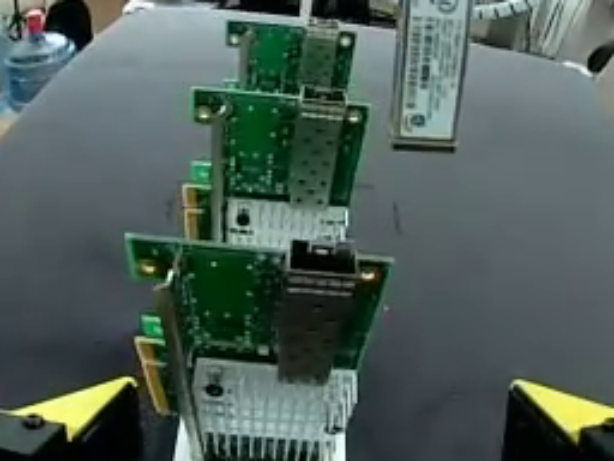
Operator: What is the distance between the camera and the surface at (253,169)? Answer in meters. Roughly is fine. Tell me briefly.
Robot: Relative to the camera, the surface at (253,169) sits at a depth of 0.19 m.
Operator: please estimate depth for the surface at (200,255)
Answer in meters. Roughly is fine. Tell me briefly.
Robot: From the viewpoint of this photo, the surface at (200,255) is 0.12 m away.
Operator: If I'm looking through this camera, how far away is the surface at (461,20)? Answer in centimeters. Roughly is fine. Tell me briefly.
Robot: The camera is separated from the surface at (461,20) by 12 cm.
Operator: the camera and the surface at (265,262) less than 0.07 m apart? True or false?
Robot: False.
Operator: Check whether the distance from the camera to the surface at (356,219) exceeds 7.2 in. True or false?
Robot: True.
